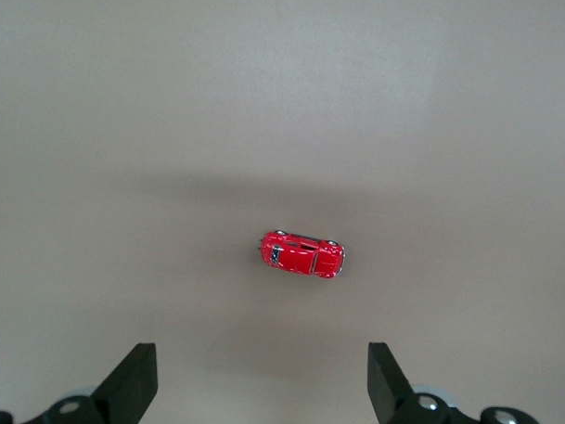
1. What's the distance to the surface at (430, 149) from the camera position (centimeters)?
38.9
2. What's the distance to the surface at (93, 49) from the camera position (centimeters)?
38.9
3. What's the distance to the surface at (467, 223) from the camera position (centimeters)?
40.6
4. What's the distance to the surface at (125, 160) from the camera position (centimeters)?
41.2
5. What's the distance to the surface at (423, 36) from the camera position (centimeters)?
36.7
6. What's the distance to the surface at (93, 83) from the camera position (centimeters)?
39.5
